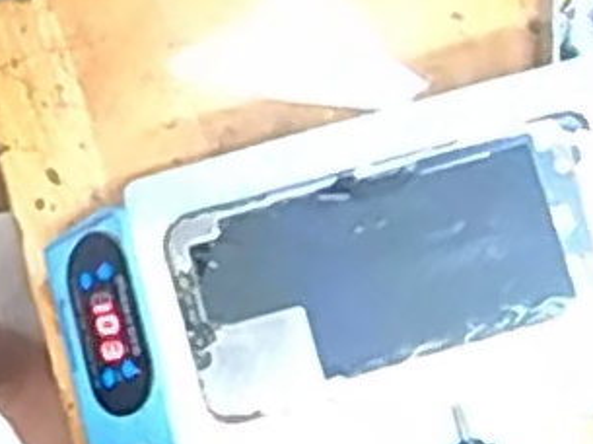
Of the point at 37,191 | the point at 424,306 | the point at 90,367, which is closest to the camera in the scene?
the point at 424,306

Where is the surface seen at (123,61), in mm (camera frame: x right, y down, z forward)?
(-85, -79, 595)

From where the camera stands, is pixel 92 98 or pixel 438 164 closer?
pixel 438 164

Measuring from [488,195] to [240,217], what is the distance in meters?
0.09

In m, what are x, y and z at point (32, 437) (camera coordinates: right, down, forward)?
(-0.266, 0.216, 1.231)

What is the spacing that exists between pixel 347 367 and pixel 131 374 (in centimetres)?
11.5

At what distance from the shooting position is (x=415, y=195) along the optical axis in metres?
0.43

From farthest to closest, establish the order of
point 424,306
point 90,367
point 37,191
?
point 37,191, point 90,367, point 424,306

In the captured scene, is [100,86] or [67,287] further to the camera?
[100,86]

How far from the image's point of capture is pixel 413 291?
1.385 feet

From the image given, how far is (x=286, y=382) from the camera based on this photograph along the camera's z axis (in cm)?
42.0

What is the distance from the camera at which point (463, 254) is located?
0.42 m

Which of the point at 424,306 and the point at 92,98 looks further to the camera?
the point at 92,98

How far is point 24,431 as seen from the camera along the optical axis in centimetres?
123.5

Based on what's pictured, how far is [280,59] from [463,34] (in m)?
0.09

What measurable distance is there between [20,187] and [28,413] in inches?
27.34

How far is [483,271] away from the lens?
16.63 inches

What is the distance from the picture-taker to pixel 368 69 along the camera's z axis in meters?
0.58

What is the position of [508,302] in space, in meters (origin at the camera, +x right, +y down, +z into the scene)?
(0.073, 0.028, 0.417)

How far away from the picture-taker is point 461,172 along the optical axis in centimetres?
43.3

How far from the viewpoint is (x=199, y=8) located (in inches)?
23.61

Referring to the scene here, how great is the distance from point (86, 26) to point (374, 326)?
258 millimetres

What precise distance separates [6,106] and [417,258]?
258mm
